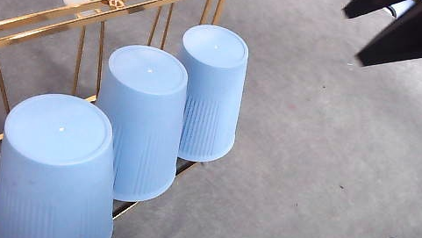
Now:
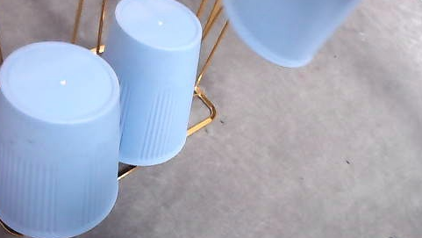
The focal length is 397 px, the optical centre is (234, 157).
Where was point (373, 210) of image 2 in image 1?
[369, 232]
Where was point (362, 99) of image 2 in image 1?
[353, 126]
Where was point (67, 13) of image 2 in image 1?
[68, 64]
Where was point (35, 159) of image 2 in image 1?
[37, 199]
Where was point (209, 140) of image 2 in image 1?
[205, 173]
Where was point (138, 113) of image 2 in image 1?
[132, 152]
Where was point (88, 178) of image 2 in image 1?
[86, 214]
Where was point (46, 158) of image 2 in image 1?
[47, 198]
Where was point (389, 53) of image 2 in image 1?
[377, 80]
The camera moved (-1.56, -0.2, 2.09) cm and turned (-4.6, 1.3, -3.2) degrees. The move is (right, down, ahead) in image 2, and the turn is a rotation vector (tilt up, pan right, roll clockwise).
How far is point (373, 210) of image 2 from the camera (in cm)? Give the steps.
In image 1: (369, 232)
Lens distortion: small
Without the rotation = (369, 232) rotated by (4.6, -1.3, 3.2) degrees = (354, 206)
Disparity in x = 354 - 373 = -19 px
Pixels from centre = 354 - 234 = 120 px
Depth = (focal length * move right - pixels from centre * move ahead) / disparity = (397 * (-1.56) - 120 * 2.09) / (-19) = (-619.32 - 250.8) / (-19) = -870.12 / (-19) = 45.8 cm
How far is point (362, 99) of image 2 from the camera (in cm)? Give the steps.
In image 1: (353, 126)
Lens distortion: small
Without the rotation = (353, 126) rotated by (4.6, -1.3, 3.2) degrees = (347, 100)
Disparity in x = 347 - 362 = -15 px
Pixels from centre = 347 - 234 = 113 px
Depth = (focal length * move right - pixels from centre * move ahead) / disparity = (397 * (-1.56) - 113 * 2.09) / (-15) = (-619.32 - 236.17) / (-15) = -855.49 / (-15) = 57.0 cm
